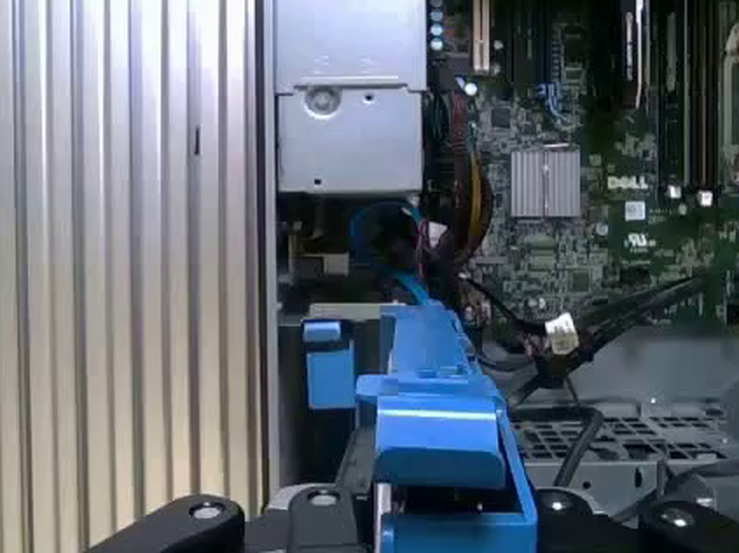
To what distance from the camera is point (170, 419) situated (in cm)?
47.9

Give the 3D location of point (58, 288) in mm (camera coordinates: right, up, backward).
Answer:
(-211, -8, -469)

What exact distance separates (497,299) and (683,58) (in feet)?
0.605

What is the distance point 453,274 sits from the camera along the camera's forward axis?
0.374m

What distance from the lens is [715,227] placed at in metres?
0.441

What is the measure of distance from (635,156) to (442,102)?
0.148m

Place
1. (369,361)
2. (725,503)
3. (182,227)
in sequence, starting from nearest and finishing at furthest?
(369,361), (725,503), (182,227)

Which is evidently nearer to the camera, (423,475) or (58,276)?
(423,475)

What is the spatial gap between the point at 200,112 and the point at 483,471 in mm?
403

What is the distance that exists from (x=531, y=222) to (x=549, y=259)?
26 millimetres

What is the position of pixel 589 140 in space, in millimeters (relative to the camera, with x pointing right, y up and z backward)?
(140, 87, -436)

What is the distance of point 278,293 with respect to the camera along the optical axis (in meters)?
0.322

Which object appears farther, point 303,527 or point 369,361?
point 369,361

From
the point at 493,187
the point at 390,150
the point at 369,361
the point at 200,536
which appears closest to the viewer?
the point at 200,536

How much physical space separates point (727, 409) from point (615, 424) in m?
0.066

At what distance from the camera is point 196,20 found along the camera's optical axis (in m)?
0.457

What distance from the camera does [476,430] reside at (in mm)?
110

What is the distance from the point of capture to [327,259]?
0.362m

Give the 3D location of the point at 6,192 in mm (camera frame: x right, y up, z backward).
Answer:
(-246, 57, -463)

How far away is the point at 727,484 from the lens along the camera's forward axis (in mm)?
372

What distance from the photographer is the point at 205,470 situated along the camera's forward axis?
0.480 meters

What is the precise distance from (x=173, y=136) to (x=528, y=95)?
0.236m

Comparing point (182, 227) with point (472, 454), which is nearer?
point (472, 454)
